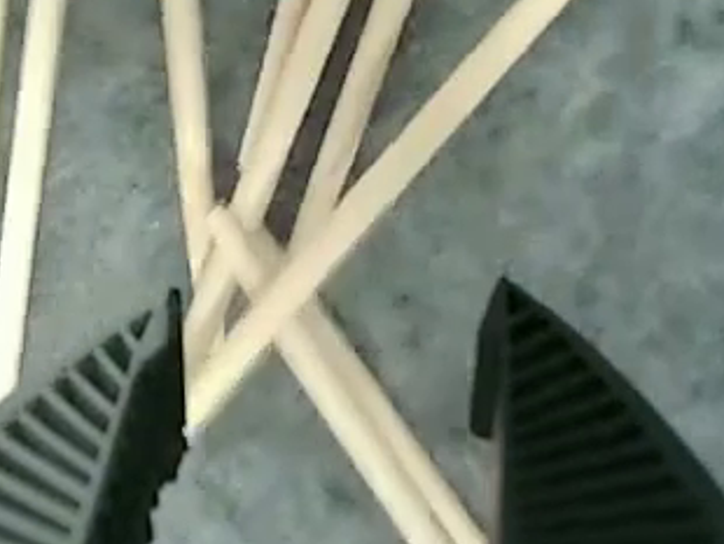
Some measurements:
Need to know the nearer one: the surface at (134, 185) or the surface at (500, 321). surface at (500, 321)
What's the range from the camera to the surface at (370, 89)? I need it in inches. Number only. 6.8
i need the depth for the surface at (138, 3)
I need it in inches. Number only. 6.9
